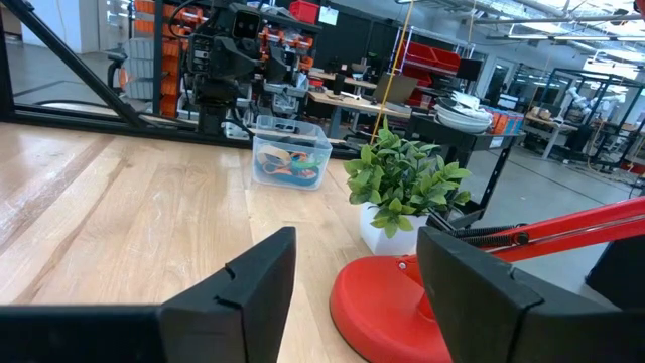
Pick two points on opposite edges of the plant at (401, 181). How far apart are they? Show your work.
True size: about 10.9 cm
Opposite edges: (363, 146), (432, 209)
Size in the image = sqrt((432 - 363)^2 + (209 - 146)^2) = 93 px
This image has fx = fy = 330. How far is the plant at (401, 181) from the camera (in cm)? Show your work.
Distance from the camera = focal length * true size / size in the image = 330 * 10.9 / 93 = 38.7 cm
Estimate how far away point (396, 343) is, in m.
0.269
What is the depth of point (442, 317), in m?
0.088
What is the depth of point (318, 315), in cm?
31.4
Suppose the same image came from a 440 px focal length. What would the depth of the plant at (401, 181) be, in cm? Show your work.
Distance from the camera = focal length * true size / size in the image = 440 * 10.9 / 93 = 51.6 cm
